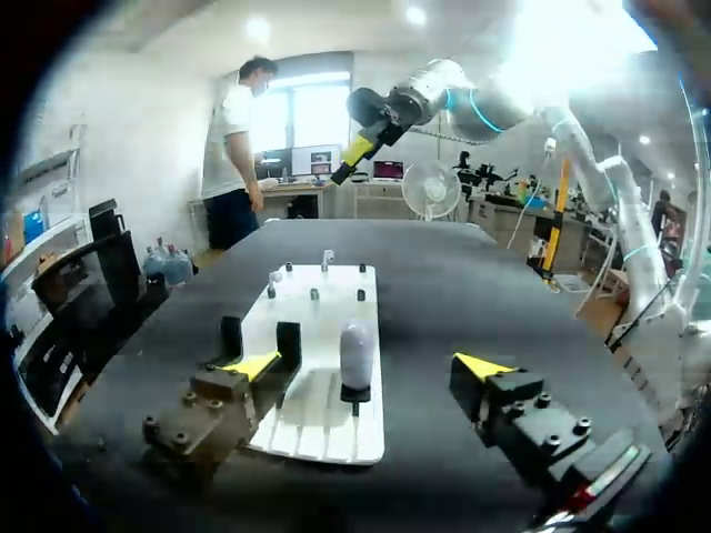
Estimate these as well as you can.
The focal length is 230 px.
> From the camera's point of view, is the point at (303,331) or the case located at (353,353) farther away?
Given the case located at (353,353) and the point at (303,331), the farther one from the lens is the point at (303,331).
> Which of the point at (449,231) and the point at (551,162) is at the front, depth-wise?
In the depth comparison of the point at (449,231) and the point at (551,162), the closer one is the point at (449,231).
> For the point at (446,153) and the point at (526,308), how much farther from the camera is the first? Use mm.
Taking the point at (526,308) as the reference, the point at (446,153) is farther away by 2178mm.
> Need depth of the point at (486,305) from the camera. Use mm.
The z-distance from the camera to the point at (486,305) is 289mm.
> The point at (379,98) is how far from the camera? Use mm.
The range from the camera to the point at (379,98) is 286mm.
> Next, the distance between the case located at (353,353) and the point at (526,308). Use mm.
The distance from the case located at (353,353) to the point at (526,308) is 276mm.
